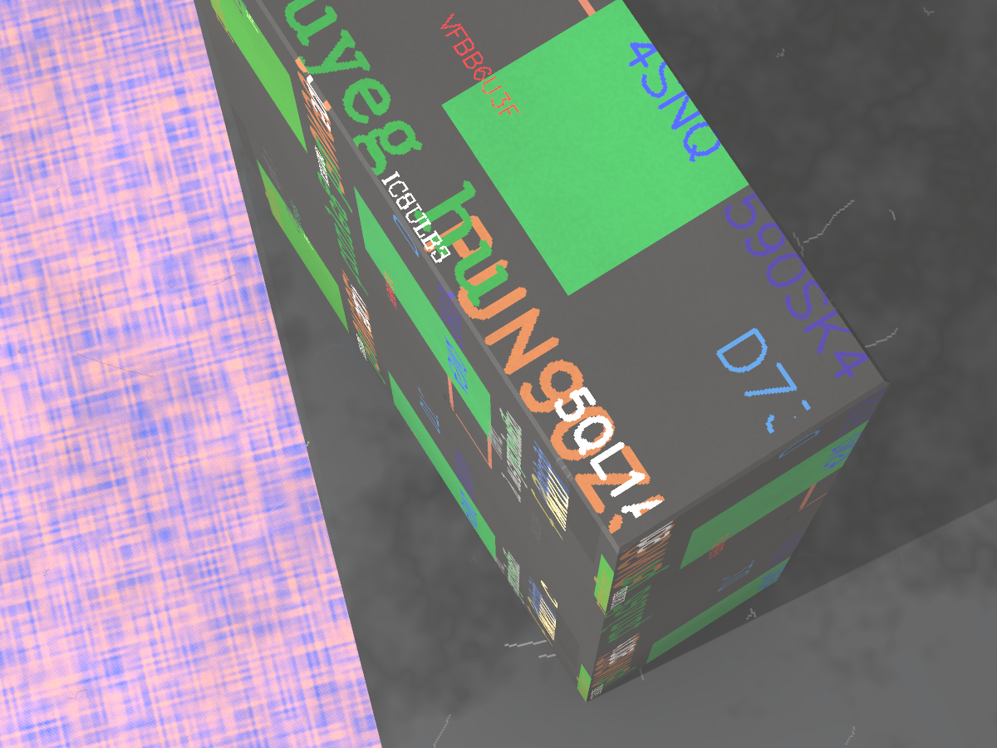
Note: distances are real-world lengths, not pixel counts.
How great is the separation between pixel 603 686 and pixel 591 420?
0.202 meters

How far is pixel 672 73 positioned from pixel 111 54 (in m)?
0.920

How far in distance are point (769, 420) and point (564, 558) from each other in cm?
8.3

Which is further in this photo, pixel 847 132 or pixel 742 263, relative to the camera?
pixel 847 132

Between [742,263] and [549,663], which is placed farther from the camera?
[549,663]

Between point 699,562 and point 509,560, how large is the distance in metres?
0.106

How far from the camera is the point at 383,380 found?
0.682m

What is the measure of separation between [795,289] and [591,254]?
3.7cm

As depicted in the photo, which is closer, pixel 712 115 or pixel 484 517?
pixel 484 517

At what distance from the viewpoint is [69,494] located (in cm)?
131.9

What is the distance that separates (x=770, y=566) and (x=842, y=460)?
10.7 centimetres

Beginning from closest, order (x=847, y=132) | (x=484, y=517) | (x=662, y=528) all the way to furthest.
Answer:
(x=662, y=528), (x=484, y=517), (x=847, y=132)

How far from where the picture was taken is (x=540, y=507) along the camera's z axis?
1.745 ft

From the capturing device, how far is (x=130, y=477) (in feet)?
4.334

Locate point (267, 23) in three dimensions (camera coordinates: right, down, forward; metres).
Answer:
(-0.042, -0.064, 0.497)

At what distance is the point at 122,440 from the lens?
52.19 inches

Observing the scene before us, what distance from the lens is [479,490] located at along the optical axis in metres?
0.619

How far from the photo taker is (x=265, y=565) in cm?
131.0

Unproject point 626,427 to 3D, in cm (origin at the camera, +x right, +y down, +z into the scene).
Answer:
(2.2, 0.9, 47.3)

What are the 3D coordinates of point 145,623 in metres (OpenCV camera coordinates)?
(-0.170, 0.120, 1.304)

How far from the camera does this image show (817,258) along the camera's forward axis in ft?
2.298

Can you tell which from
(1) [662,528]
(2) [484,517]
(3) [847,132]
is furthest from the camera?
(3) [847,132]

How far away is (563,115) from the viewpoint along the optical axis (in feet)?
1.597
